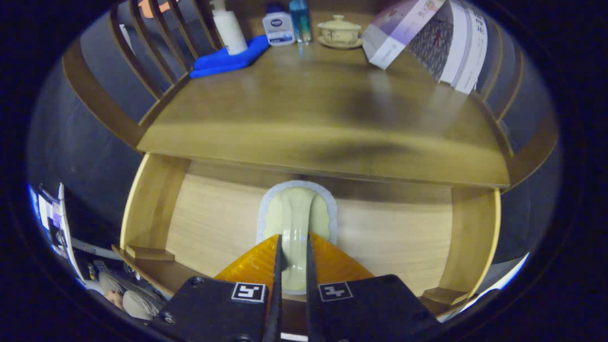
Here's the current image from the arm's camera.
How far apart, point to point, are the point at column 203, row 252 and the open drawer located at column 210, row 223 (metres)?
0.061 metres
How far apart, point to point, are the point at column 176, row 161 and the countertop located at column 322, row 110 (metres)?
0.264 metres
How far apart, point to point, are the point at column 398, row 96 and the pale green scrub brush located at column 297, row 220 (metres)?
0.200 metres
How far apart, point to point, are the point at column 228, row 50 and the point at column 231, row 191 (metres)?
0.323 metres
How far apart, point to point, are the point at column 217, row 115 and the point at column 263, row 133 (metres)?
0.080 metres
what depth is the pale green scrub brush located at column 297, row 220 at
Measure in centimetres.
13.7 centimetres
